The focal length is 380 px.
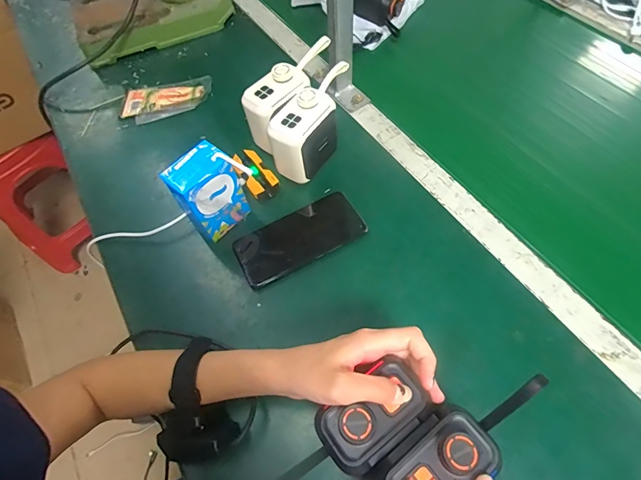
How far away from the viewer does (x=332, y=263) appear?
447mm

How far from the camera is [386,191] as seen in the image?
0.50m

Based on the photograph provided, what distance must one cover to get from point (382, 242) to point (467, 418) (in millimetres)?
220

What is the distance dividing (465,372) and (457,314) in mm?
61

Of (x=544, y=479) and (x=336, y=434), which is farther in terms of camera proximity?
(x=544, y=479)

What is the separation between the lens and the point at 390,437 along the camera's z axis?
0.28m

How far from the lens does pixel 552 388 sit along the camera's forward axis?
1.202 feet

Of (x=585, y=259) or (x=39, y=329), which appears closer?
(x=585, y=259)

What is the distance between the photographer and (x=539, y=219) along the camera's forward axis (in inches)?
32.16

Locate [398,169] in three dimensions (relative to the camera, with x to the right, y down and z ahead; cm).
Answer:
(10.5, -9.5, 51.2)

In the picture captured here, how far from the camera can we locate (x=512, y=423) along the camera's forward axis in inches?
14.03

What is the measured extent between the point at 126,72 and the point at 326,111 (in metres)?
0.44

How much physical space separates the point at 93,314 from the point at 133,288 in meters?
1.07

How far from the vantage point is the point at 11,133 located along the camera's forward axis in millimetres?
1070

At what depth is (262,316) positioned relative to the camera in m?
0.42

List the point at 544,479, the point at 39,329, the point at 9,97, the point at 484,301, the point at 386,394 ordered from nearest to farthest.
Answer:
the point at 386,394 < the point at 544,479 < the point at 484,301 < the point at 9,97 < the point at 39,329

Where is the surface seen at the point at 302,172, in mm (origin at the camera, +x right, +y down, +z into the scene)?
(-23, -87, 484)

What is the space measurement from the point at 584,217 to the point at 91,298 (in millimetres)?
1531

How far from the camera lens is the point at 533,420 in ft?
1.17

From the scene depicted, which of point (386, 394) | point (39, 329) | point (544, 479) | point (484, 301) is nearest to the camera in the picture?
point (386, 394)

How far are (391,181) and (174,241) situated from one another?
0.30 metres

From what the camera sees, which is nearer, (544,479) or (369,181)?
(544,479)

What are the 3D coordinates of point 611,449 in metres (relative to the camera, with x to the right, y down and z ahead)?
(0.261, 0.188, 0.338)
